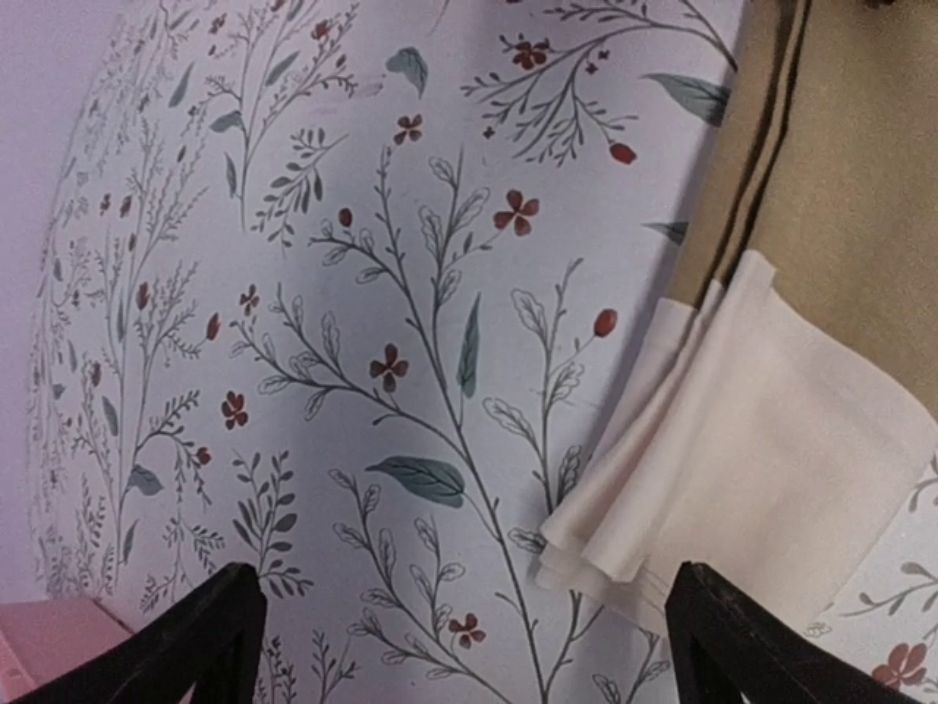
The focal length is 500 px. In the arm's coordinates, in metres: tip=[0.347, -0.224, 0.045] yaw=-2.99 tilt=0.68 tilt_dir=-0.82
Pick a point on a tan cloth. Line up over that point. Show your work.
Tan cloth: at (777, 443)
Going straight down, the gripper lands at: (531, 542)
Error right in the picture: about 0.066 m
Error up in the picture: about 0.028 m
Picture right, in the arm's axes = (cos(yaw), sin(yaw)) = (cos(-2.99), sin(-2.99)) = (-0.989, -0.151)
Picture up, in the arm's axes = (-sin(yaw), cos(yaw)) = (0.151, -0.989)
Move = error right * picture right + error up * picture up = 0.066 * (-0.989, -0.151) + 0.028 * (0.151, -0.989) = (-0.061, -0.038) m
Goal = tip + move = (0.347, -0.224) + (-0.061, -0.038) = (0.286, -0.262) m
Distance to move = sqrt((-0.061)^2 + (-0.038)^2) = 0.072 m
Lined up before moving (within 0.02 m)? 0.072 >= 0.02, so no
